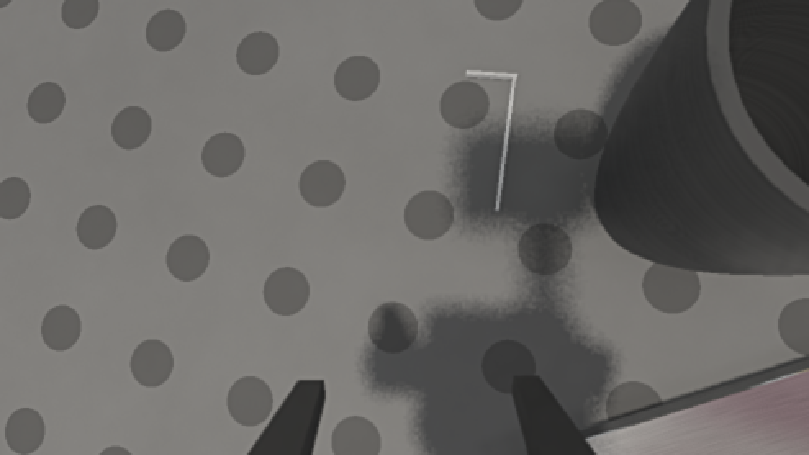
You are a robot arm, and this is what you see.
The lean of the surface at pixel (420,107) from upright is 90 deg.
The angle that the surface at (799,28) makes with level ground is 86 deg.
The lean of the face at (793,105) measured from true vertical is 7 deg.
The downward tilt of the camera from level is 76 deg.
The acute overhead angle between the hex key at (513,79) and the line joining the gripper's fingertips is 81 deg.
